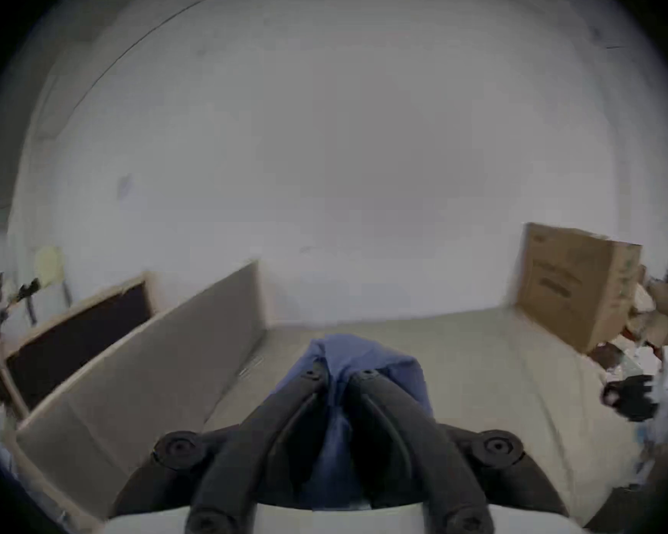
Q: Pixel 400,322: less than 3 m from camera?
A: Yes.
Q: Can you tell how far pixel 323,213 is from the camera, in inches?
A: 39.4 in.
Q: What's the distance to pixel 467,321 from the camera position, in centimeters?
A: Somewhere near 98.3 cm.
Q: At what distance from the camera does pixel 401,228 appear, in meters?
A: Roughly 0.991 m from the viewpoint.
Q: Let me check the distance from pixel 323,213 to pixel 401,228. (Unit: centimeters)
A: My estimate is 37.2 cm.
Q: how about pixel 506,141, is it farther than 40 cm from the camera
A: Yes.
